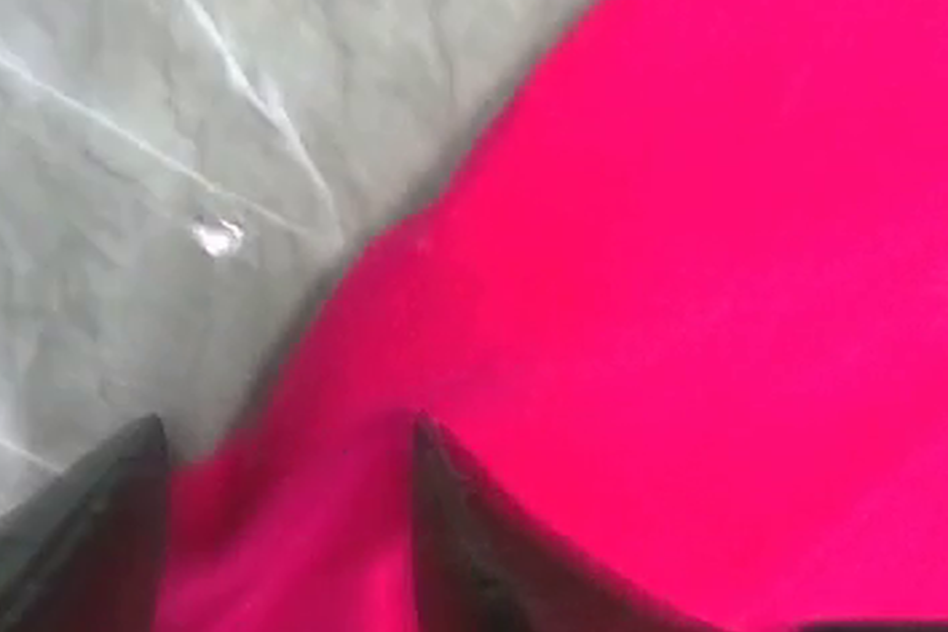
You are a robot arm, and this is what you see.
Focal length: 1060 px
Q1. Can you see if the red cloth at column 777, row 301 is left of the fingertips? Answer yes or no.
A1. no

